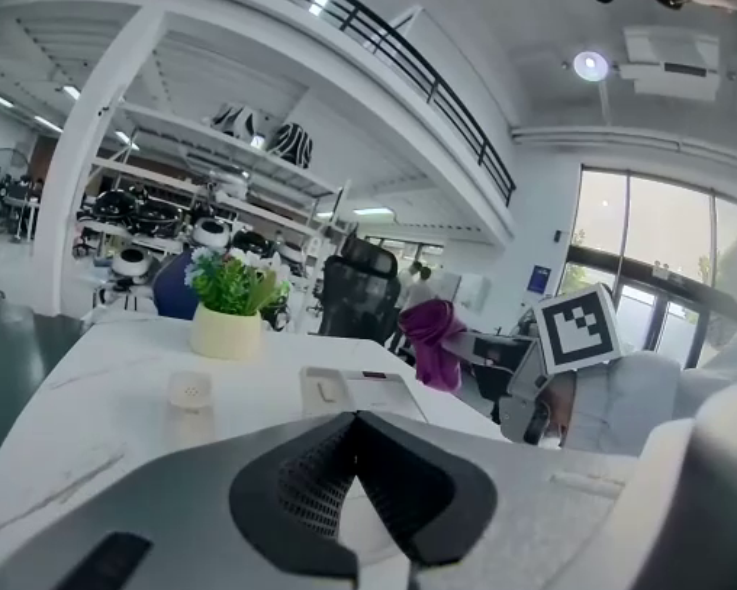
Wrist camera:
Length of the straight line joining the phone at <361, 393> and the cloth at <431, 341>? Tell me briefly.

Straight line: 0.11 m.

Length of the straight line joining the handset at <190, 390> and point <512, 141>? Tell me briefly.

Straight line: 5.58 m.

Length of the straight line joining point <508, 126> and point <311, 112>? Tell me briefly.

Straight line: 3.82 m.

